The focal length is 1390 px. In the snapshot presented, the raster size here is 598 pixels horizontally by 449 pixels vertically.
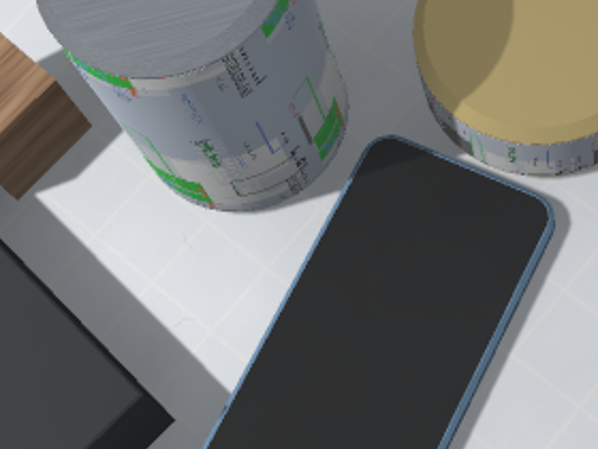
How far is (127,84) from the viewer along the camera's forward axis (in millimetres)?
392

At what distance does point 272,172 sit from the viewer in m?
0.454

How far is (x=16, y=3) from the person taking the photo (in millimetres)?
530

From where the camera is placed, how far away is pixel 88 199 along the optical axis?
0.495m

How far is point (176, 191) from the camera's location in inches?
18.90

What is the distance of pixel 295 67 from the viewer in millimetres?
417

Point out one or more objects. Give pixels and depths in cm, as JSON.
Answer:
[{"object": "phone", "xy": [368, 368], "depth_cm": 44.5}, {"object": "can", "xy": [543, 43], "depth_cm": 44.4}]

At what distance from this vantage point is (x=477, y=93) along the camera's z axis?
0.443m

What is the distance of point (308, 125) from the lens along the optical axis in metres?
0.446
